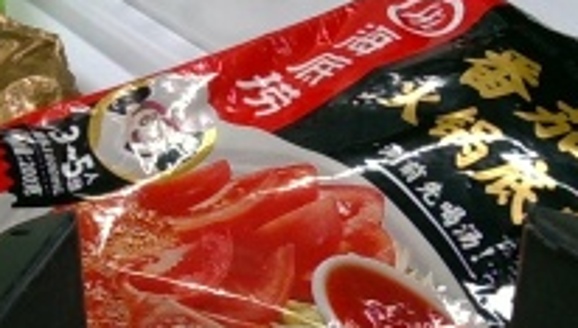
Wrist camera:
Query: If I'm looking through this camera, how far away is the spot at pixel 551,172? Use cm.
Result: Roughly 16.2 centimeters.
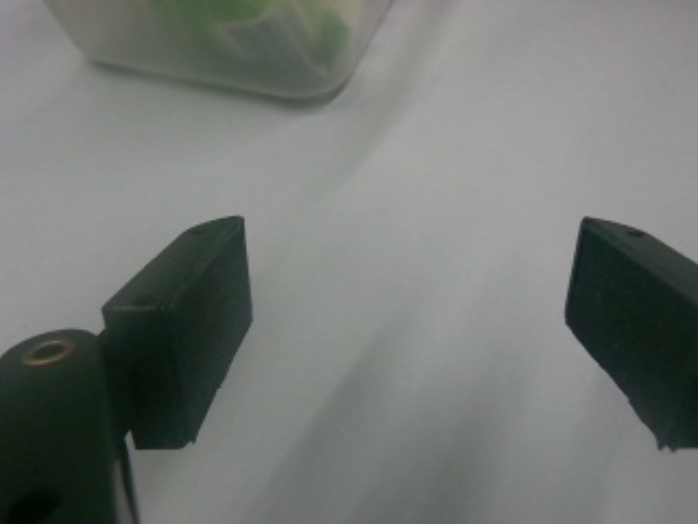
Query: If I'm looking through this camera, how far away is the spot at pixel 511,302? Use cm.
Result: Roughly 14.4 centimeters.
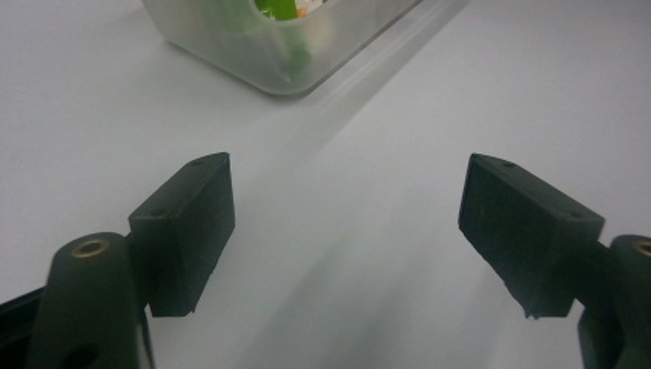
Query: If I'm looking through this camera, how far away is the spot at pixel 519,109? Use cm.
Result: Roughly 19.1 centimeters.
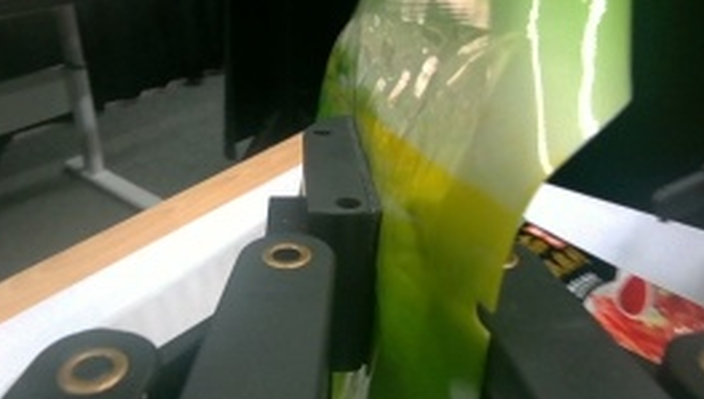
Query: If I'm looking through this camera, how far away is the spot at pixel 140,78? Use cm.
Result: Roughly 237.8 centimeters.
